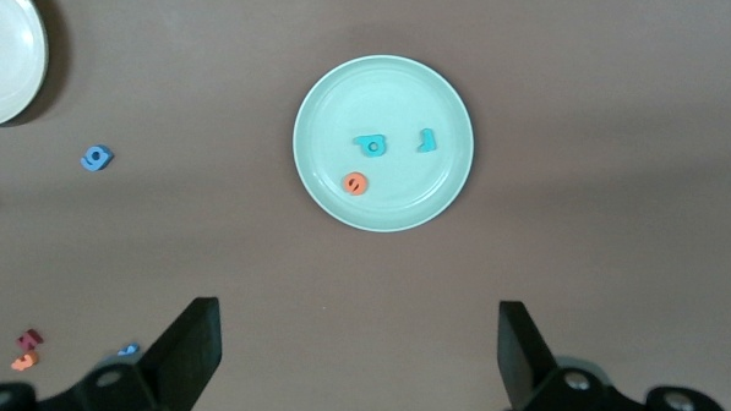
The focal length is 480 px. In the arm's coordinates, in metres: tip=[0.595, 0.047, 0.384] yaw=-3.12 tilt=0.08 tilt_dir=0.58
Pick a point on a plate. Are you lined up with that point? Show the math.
Plate: pixel (382, 127)
Going straight down, the gripper lands at: (403, 139)
Gap right in the image ≈ -0.024 m
Gap up in the image ≈ 0.014 m
Image right, in the arm's axes = (cos(yaw), sin(yaw)) = (cos(-3.12), sin(-3.12)) = (-1.000, -0.022)
Image up, in the arm's axes = (-sin(yaw), cos(yaw)) = (0.022, -1.000)
Move = gap right * image right + gap up * image up = -0.024 * (-1.000, -0.022) + 0.014 * (0.022, -1.000) = (0.024, -0.013) m
New position = tip + move = (0.595, 0.047) + (0.024, -0.013) = (0.619, 0.034) m
Distance to move = sqrt(0.024^2 + (-0.013)^2) = 0.027 m
Lined up (within 0.02 m)? 0.027 >= 0.02, so no
